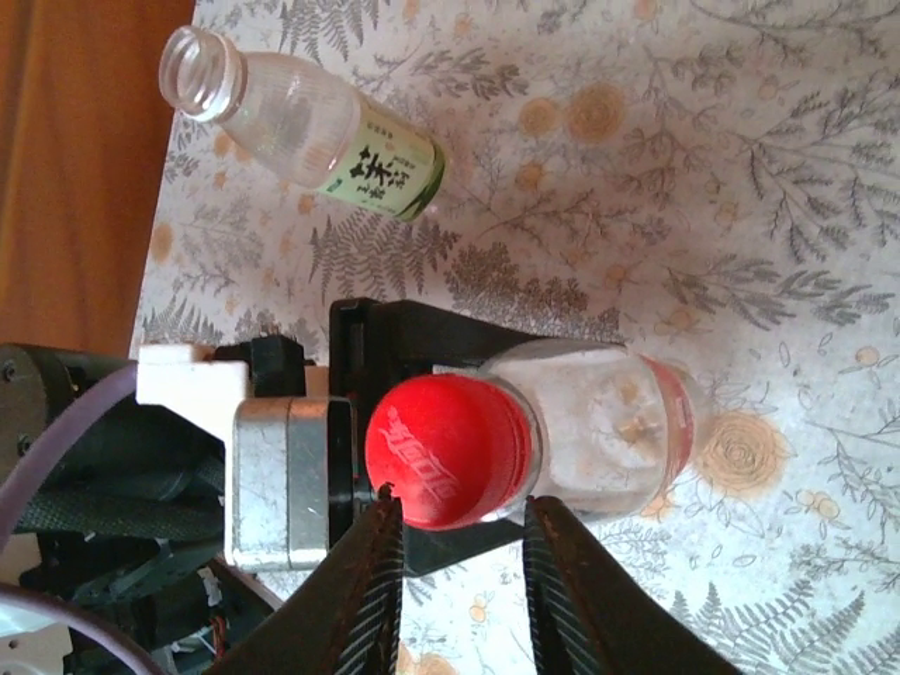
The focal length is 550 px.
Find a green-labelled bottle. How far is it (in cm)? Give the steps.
Pixel: (310, 127)
Endpoints: (170, 37), (426, 202)
Span in pixels = √((426 − 170)² + (202 − 37)²) = 305 px
True span ≈ 17.1 cm
Depth = focal length × true span / span in pixels = 550 × 17.1 / 305 = 30.8 cm
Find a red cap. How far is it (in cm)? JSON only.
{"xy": [447, 450], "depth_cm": 10.6}
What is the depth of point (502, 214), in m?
0.379
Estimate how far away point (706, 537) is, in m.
0.299
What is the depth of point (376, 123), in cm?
30.9
